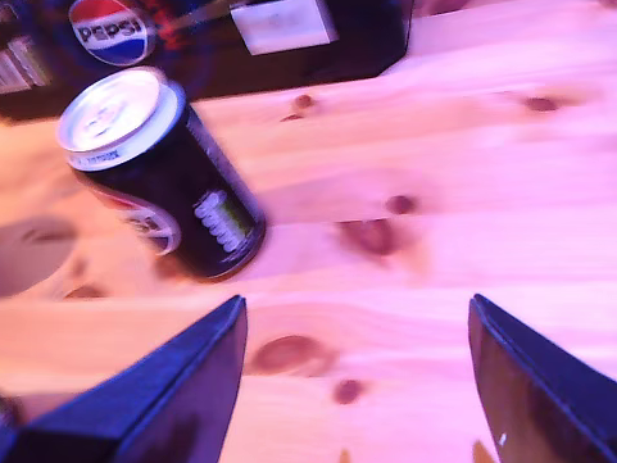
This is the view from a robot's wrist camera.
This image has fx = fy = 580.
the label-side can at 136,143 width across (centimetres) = 5.7
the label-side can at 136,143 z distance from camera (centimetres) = 26.3
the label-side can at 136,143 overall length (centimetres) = 12.3
